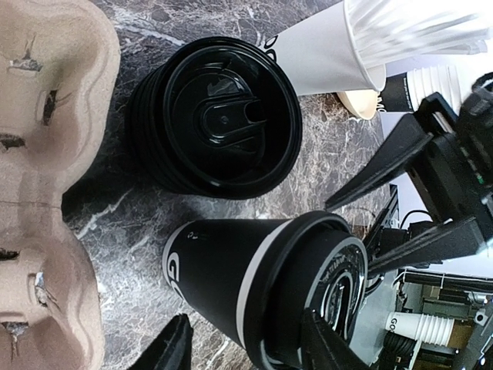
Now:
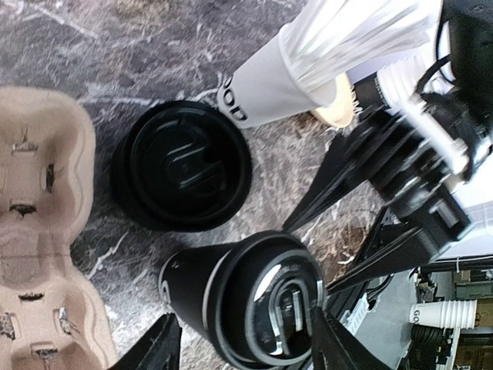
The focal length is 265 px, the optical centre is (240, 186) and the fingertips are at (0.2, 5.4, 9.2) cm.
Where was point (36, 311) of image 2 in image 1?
[7, 273]
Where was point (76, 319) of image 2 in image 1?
[57, 291]
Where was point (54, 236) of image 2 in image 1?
[43, 179]
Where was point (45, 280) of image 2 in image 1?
[23, 235]
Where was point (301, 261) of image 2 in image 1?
[355, 252]
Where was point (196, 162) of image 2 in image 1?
[237, 116]
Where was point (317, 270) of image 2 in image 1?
[364, 264]
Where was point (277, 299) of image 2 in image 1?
[330, 293]
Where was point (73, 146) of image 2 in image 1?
[89, 67]
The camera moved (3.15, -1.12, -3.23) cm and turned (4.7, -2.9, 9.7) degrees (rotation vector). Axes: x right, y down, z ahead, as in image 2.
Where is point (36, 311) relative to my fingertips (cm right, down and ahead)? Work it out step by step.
Same point in image 1: (7, 273)
Lens distortion: too large to triangulate
Depth by eye ≈ 13.9 cm
Right of the camera ≈ -15.0 cm
Down from the camera ≈ 9.2 cm
From the fingertips = (right, down, depth) - fingertips = (-15.0, 9.2, 13.9) - (0.2, 5.4, 9.2) = (-15.2, 3.8, 4.7) cm
Would closing now pinch that exact spot? no
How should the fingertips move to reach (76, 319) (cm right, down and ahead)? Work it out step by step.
Same point in image 1: (57, 291)
Lens distortion: too large to triangulate
Depth by eye ≈ 14.0 cm
Right of the camera ≈ -11.1 cm
Down from the camera ≈ 9.1 cm
From the fingertips = (right, down, depth) - fingertips = (-11.1, 9.1, 14.0) - (0.2, 5.4, 9.2) = (-11.3, 3.7, 4.8) cm
Would closing now pinch that exact spot? no
